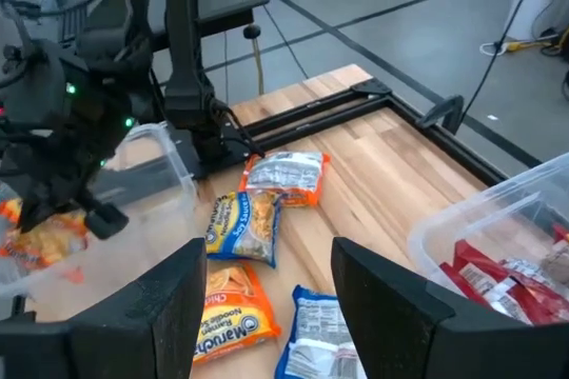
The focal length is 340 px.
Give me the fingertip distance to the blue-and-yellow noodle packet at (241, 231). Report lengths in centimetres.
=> Around 37.4 centimeters
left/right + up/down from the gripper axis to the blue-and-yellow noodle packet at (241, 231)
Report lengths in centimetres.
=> 0.9 centimeters left and 16.6 centimeters down
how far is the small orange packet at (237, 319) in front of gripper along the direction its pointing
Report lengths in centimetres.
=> Around 23.6 centimeters
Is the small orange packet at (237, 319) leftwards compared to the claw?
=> Yep
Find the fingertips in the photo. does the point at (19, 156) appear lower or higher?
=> Higher
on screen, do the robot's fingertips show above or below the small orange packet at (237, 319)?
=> Above
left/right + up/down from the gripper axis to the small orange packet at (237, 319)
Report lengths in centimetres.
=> 1.4 centimeters left and 23.5 centimeters down
